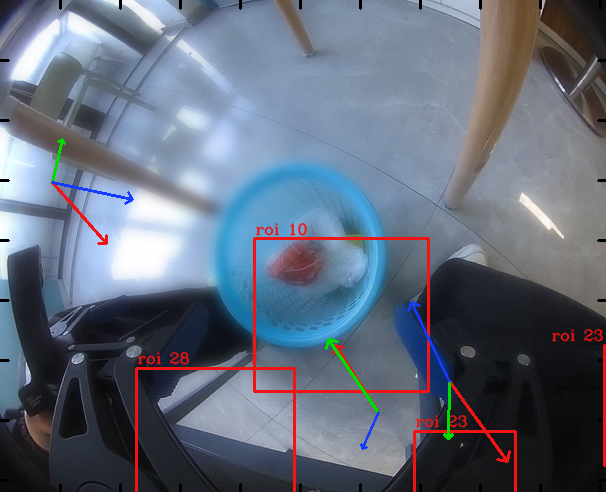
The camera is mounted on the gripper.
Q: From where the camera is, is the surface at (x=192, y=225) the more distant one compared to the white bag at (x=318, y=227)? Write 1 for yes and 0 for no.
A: 1
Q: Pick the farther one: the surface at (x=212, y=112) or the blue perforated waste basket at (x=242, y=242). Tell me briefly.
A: The surface at (x=212, y=112) is the more distant one.
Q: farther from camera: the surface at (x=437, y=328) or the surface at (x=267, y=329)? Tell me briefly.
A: The surface at (x=267, y=329) is deeper.
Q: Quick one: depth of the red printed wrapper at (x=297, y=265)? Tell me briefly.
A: About 41.7 cm.
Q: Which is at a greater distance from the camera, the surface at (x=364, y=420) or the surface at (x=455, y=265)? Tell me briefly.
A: Looks like the surface at (x=364, y=420).
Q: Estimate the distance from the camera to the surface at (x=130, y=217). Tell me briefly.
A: It's roughly 88.2 cm from the lens.
